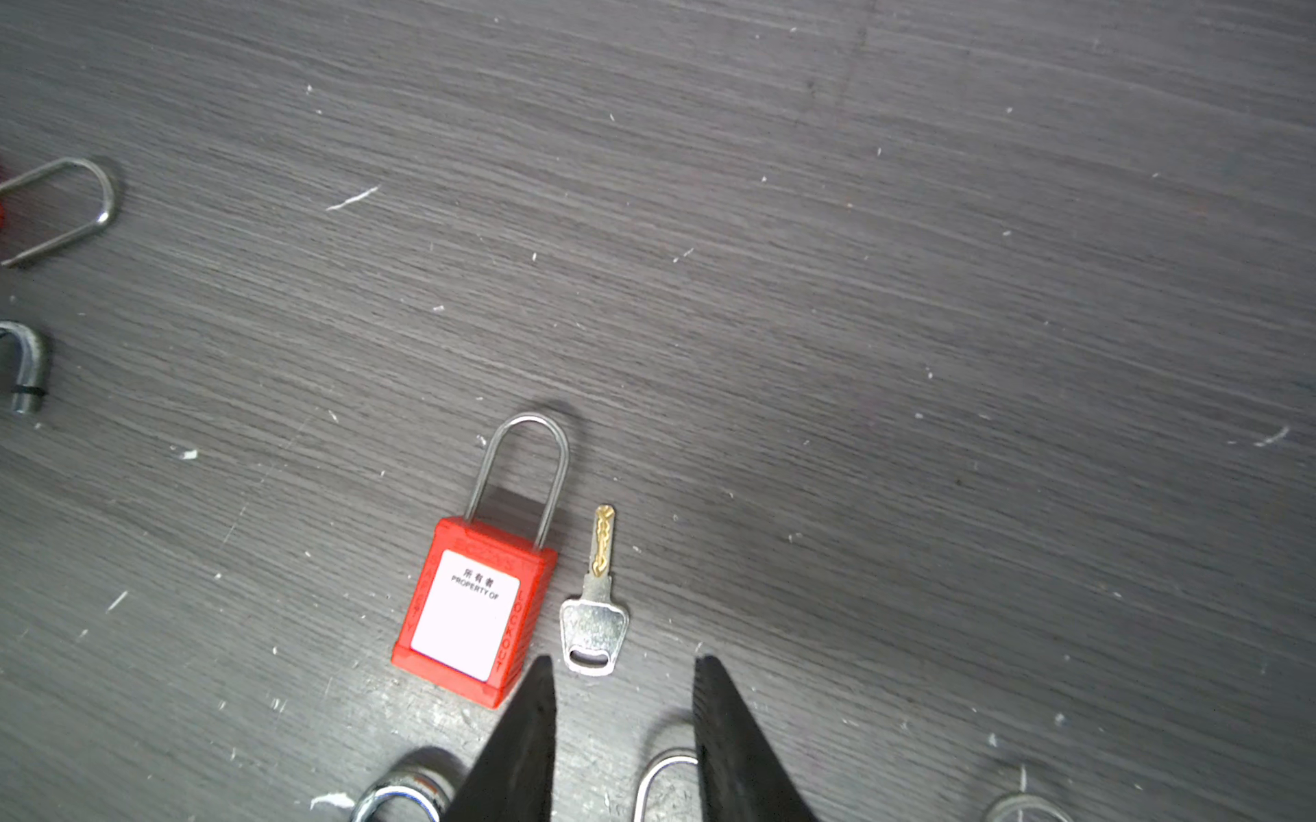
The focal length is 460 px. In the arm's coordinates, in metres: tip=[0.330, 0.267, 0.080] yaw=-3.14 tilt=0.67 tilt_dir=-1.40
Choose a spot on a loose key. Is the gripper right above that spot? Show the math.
Loose key: pixel (597, 605)
Going straight down, the gripper lands at: (649, 607)
Gap right in the picture ~ -0.018 m
Gap up in the picture ~ 0.001 m
Picture right, in the arm's axes = (cos(yaw), sin(yaw)) = (cos(-3.14), sin(-3.14)) = (-1.000, -0.002)
Picture up, in the arm's axes = (-sin(yaw), cos(yaw)) = (0.002, -1.000)
Move = gap right * picture right + gap up * picture up = -0.018 * (-1.000, -0.002) + 0.001 * (0.002, -1.000) = (0.018, -0.001) m
New position = tip + move = (0.330, 0.267) + (0.018, -0.001) = (0.348, 0.266) m
Distance to move = sqrt(0.018**2 + (-0.001)**2) = 0.018 m
Lined up (within 0.02 m)? 0.018 < 0.02, so yes
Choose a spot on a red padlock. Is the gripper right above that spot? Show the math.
Red padlock: pixel (473, 612)
Going straight down, the gripper lands at: (649, 607)
Gap right in the picture ~ -0.054 m
Gap up in the picture ~ 0.002 m
Picture right, in the arm's axes = (cos(yaw), sin(yaw)) = (cos(-3.14), sin(-3.14)) = (-1.000, -0.002)
Picture up, in the arm's axes = (-sin(yaw), cos(yaw)) = (0.002, -1.000)
Move = gap right * picture right + gap up * picture up = -0.054 * (-1.000, -0.002) + 0.002 * (0.002, -1.000) = (0.054, -0.002) m
New position = tip + move = (0.330, 0.267) + (0.054, -0.002) = (0.384, 0.265) m
Distance to move = sqrt(0.054**2 + (-0.002)**2) = 0.054 m
Lined up (within 0.02 m)? 0.054 >= 0.02, so no
